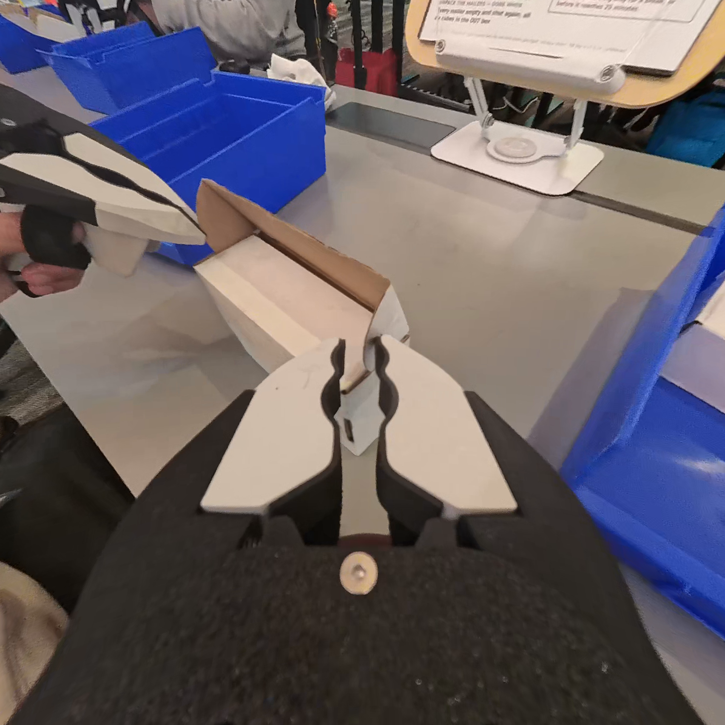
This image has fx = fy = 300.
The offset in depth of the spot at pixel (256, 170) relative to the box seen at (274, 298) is 17.6 centimeters.
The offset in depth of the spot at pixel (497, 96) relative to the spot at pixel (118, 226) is 191.4 centimeters.
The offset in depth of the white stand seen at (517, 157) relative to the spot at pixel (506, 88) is -159.1 centimeters.
